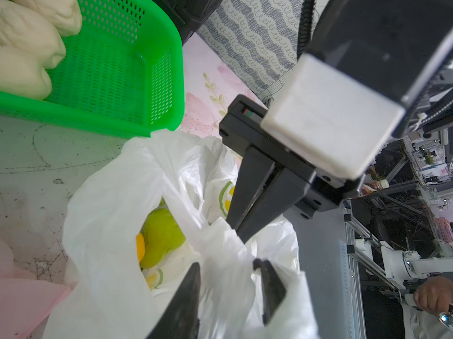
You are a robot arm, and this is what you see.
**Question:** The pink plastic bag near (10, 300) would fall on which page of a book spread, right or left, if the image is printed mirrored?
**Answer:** Right.

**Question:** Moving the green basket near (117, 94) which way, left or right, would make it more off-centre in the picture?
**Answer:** Left.

